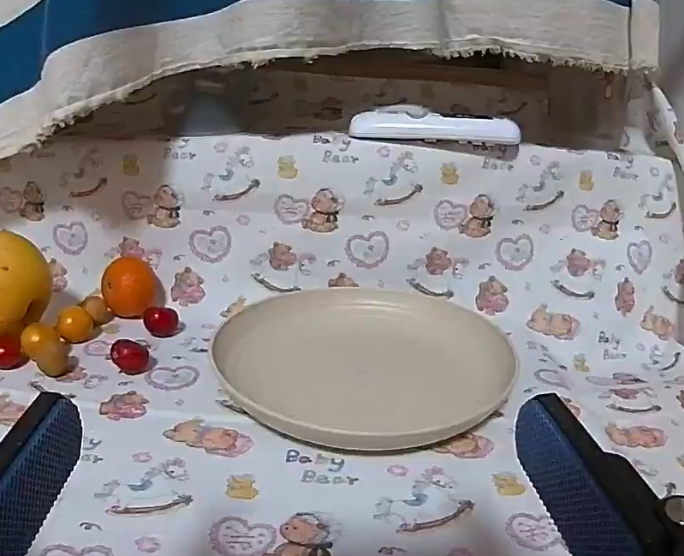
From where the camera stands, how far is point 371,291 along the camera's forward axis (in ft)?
1.39

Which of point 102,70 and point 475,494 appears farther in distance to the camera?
point 102,70

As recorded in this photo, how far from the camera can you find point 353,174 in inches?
16.45

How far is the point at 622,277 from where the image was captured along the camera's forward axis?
43.5 cm

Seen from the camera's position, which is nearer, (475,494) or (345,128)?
(475,494)

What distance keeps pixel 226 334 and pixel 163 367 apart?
0.05m

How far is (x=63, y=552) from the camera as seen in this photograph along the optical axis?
0.18m

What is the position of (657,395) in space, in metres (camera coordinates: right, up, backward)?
(0.234, -0.089, -0.332)

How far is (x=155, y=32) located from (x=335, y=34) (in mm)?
137

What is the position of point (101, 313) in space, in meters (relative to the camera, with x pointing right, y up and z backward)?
(-0.193, -0.030, -0.393)

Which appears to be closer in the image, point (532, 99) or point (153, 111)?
point (153, 111)

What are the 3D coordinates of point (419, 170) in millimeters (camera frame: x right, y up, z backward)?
(64, 86, -418)

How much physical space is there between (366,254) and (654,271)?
28.3 centimetres

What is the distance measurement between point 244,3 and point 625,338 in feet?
1.40

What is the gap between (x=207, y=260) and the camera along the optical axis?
1.440ft

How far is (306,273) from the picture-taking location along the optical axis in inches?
17.51

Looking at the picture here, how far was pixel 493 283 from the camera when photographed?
1.482ft

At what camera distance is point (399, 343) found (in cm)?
37.7

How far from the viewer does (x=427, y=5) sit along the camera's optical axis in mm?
412

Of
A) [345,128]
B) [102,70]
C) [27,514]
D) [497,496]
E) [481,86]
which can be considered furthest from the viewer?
[481,86]

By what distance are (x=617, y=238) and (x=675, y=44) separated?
0.683 feet

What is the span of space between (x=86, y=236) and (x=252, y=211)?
0.15 metres

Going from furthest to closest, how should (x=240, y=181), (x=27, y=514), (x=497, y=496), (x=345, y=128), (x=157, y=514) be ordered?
(x=345, y=128) → (x=240, y=181) → (x=497, y=496) → (x=157, y=514) → (x=27, y=514)
